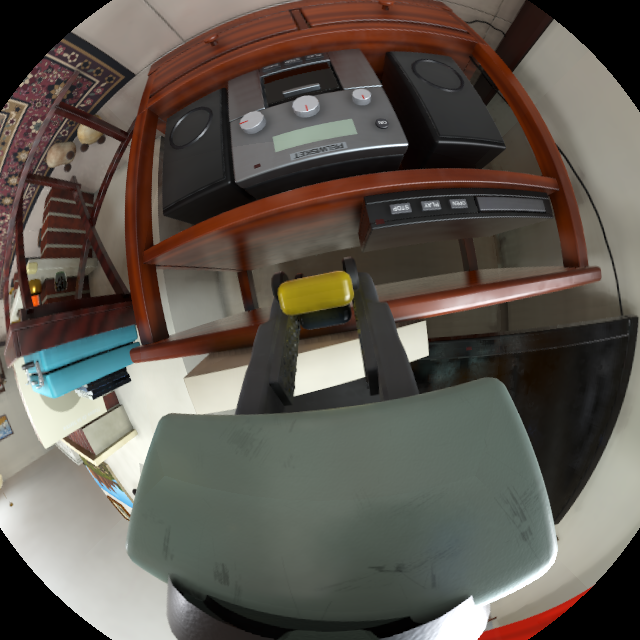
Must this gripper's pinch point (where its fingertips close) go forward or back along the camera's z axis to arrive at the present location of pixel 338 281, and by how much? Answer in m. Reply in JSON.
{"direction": "back", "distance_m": 0.053}

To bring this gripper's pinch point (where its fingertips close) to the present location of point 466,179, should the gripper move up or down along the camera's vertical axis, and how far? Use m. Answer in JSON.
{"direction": "up", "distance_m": 0.147}

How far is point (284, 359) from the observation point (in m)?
0.080

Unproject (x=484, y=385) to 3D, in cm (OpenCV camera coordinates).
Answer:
(3.3, 1.3, 3.6)

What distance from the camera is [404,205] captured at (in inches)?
9.24

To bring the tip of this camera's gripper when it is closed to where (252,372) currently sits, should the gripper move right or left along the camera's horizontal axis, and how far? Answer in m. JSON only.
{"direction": "left", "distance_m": 0.025}

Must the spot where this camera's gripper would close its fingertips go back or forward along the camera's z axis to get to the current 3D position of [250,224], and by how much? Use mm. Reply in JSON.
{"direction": "forward", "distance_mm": 139}

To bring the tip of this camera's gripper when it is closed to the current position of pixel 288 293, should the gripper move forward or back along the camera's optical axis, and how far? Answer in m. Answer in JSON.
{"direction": "back", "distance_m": 0.051}

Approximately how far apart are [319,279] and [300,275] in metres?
0.055

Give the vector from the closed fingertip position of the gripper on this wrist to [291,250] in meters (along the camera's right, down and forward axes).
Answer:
(-0.070, -0.139, 0.391)

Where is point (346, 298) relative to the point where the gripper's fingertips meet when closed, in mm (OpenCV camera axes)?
(7, 18, -52)

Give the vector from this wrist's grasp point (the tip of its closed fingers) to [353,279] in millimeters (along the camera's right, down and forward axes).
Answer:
(10, 10, -48)

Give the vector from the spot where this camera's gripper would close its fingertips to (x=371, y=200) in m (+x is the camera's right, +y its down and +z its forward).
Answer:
(0.059, -0.118, 0.112)

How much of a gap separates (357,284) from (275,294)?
1.26 inches

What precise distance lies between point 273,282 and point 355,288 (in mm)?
32

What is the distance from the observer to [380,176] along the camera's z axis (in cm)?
22.0

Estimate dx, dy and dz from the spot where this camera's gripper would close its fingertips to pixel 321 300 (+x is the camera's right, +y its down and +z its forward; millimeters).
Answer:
(-2, 18, -51)

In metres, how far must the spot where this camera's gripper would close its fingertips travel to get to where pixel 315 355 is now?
0.081

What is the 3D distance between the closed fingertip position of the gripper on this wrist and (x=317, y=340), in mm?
100

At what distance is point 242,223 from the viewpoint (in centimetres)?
26.0
